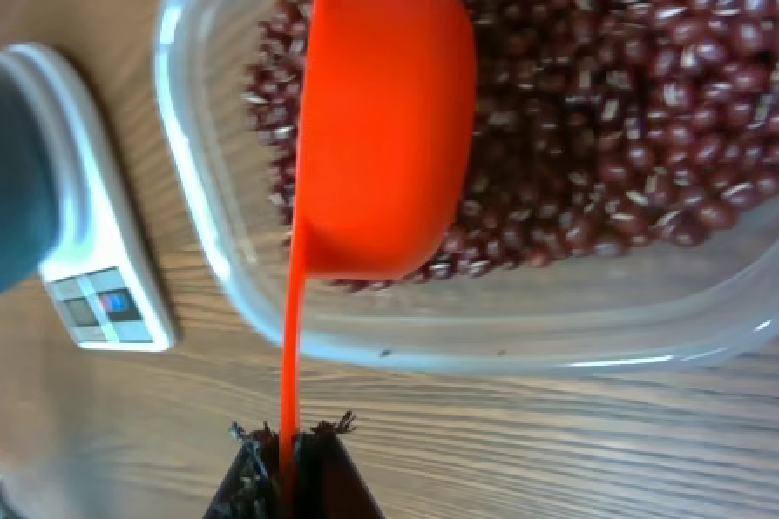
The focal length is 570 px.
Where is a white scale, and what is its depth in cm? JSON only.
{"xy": [94, 269], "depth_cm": 38.1}
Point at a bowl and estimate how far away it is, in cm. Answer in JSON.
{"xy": [516, 330], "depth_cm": 11.8}
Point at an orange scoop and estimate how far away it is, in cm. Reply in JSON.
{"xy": [389, 91], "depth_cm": 9.7}
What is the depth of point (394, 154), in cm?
9.8
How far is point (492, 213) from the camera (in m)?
0.15
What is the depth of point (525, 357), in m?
0.11
